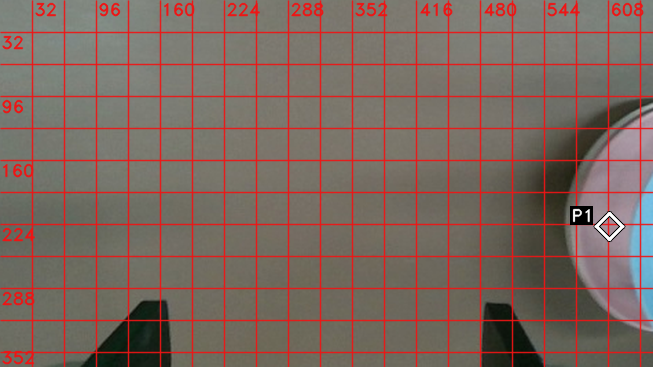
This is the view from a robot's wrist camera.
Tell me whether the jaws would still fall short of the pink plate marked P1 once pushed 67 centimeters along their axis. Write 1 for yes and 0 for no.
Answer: 0
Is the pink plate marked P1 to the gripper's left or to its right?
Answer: Right
